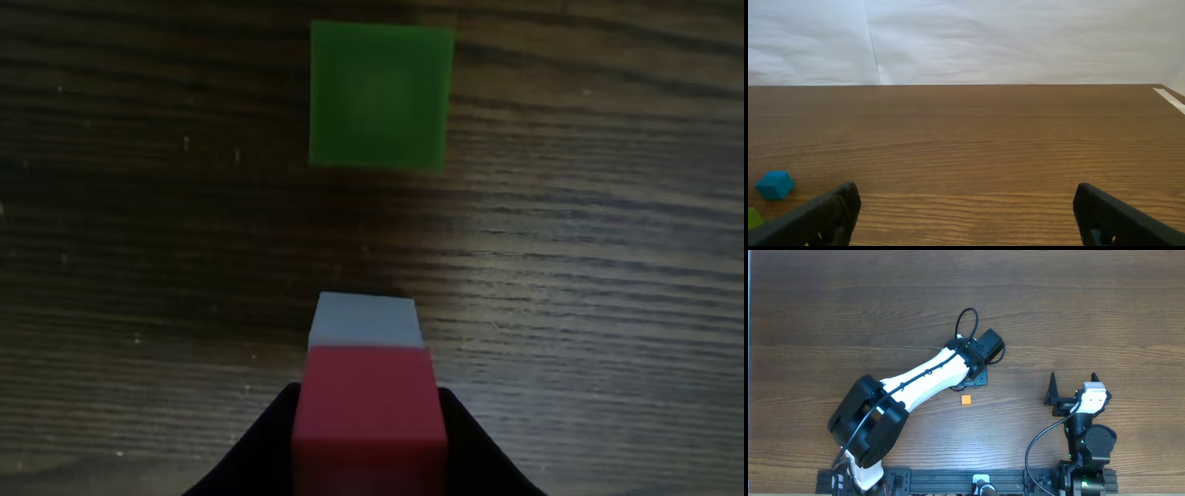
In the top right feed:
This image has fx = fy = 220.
With respect to the gripper tips, the lateral displacement of the blue cube at (775, 184) is 10 inches left.
In the pointing direction, the distance still to close between the jaws and the blue cube at (775, 184) is 6 inches.
